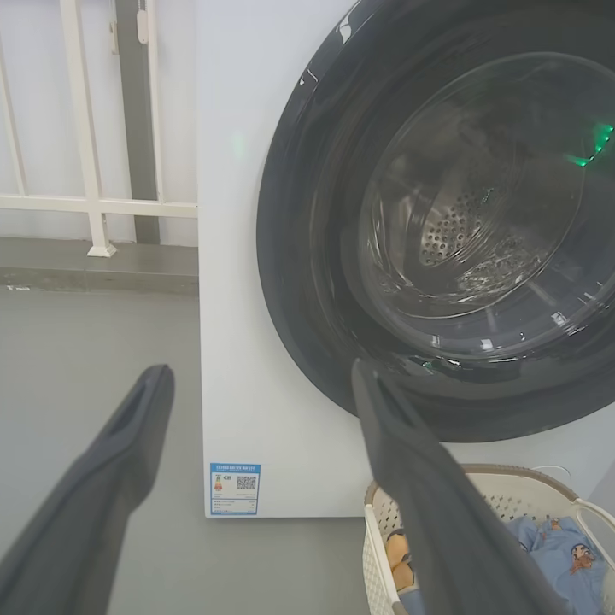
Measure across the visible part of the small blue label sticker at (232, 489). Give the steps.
True span ≈ 6.5 cm
Edges: (210, 489), (258, 490)
Apparent span = √((258 − 210)² + (490 − 489)²) = 48 px
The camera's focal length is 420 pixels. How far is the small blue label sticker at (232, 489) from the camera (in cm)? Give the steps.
Depth = focal length × true span / apparent span = 420 × 6.5 / 48 = 56.9 cm
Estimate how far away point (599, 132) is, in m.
0.382
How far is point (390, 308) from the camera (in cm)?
46.7
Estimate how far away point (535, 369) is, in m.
0.471
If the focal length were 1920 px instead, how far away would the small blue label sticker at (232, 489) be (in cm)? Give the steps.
Depth = focal length × true span / apparent span = 1920 × 6.5 / 48 = 260.0 cm
